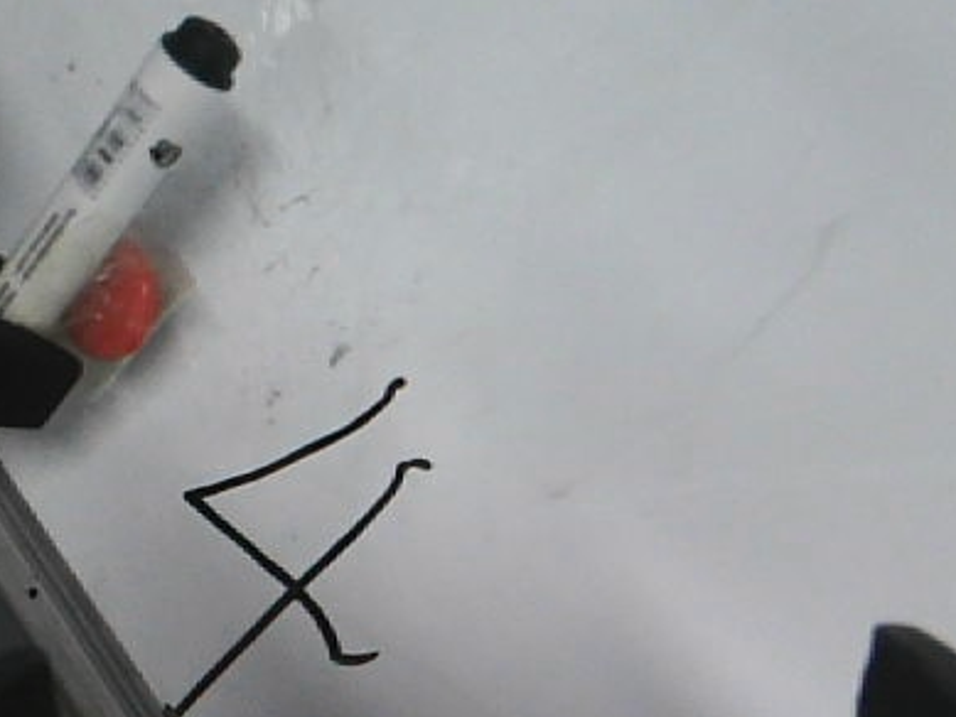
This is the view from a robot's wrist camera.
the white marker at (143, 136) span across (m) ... 0.015
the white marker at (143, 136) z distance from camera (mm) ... 240
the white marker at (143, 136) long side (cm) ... 7.3
